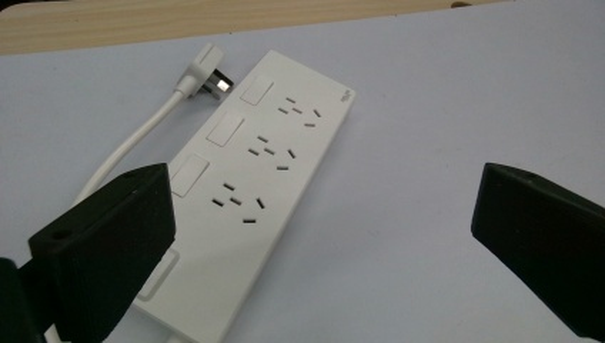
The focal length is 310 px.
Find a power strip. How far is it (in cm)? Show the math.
Position in the image: (244, 166)
Edges: (159, 318), (299, 64)
Size in pixels = √((299 - 159)² + (318 - 64)²) = 290 px
Actual size ≈ 20.6 cm
Depth = focal length · actual size / size in pixels = 310 · 20.6 / 290 = 22.0 cm
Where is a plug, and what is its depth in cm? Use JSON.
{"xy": [203, 76], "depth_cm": 23.4}
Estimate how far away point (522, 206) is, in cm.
7.8
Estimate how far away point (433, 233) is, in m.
0.236
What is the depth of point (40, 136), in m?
0.220
